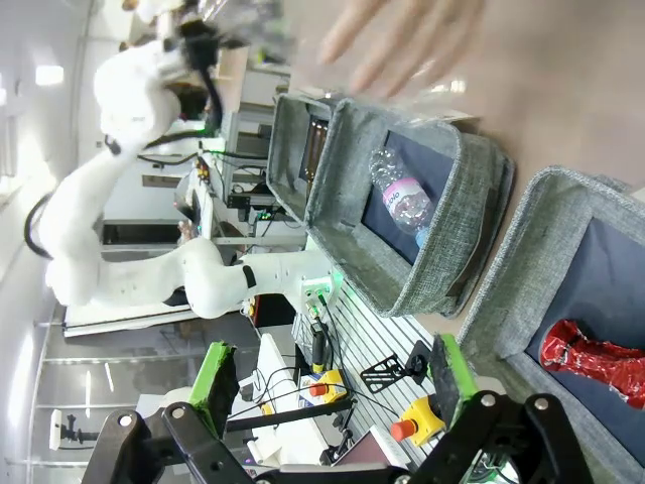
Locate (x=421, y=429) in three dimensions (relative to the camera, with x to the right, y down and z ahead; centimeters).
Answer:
(18.4, 33.6, 61.1)

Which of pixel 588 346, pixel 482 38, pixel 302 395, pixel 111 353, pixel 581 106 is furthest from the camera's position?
pixel 111 353

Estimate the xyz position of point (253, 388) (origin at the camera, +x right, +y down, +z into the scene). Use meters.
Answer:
(-0.252, 0.507, 1.249)

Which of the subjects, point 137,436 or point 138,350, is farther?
point 138,350

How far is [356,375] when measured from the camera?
2.995 feet

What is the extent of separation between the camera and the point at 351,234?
1.990ft

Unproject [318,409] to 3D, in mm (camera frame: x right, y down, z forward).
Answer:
(-8, 329, 702)

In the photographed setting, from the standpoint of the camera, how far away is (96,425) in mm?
2411

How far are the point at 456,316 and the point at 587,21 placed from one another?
0.386m

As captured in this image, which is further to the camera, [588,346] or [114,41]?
[114,41]

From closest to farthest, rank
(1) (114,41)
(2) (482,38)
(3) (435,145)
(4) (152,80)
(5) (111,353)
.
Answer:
1. (2) (482,38)
2. (3) (435,145)
3. (4) (152,80)
4. (5) (111,353)
5. (1) (114,41)

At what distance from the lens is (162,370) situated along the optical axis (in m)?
3.106

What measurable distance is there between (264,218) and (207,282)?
1.649 m

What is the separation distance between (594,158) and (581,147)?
1.9 centimetres

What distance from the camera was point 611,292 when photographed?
258 millimetres

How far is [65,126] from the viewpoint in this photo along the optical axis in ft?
11.407

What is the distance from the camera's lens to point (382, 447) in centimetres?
72.0

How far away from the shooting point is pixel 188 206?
2.818 metres

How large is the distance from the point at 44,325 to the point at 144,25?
371.8cm

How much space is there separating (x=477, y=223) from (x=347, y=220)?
0.287 m

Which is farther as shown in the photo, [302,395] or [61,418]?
[302,395]

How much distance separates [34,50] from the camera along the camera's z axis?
7.567ft

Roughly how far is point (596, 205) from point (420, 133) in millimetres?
271
